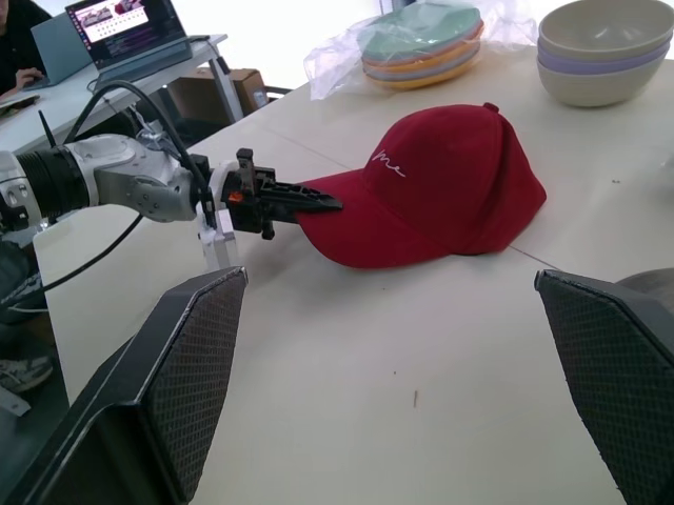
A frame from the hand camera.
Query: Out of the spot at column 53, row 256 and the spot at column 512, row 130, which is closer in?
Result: spot at column 512, row 130
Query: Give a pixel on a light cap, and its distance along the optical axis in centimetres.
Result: Light cap not visible
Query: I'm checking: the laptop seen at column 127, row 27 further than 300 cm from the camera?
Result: No
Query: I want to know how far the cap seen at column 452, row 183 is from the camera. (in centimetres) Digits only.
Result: 36.9
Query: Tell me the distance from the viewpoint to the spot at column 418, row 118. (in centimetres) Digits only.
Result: 38.0
